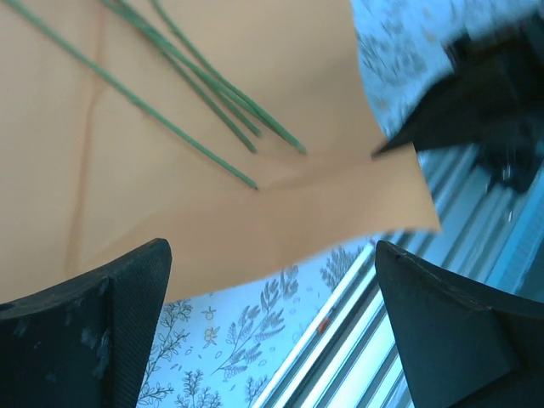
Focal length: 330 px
Query: Tell me which of the point at (260, 70) and the point at (389, 269) sits nearer to the lens.
Result: The point at (389, 269)
Query: Tell me the distance between the point at (389, 269) and the point at (124, 308).
Result: 95 mm
Query: Measure the point at (84, 359) to the point at (493, 314), straight line.
Result: 95 mm
Query: I want to know how far the point at (493, 314) is from the camera.
Result: 68 mm
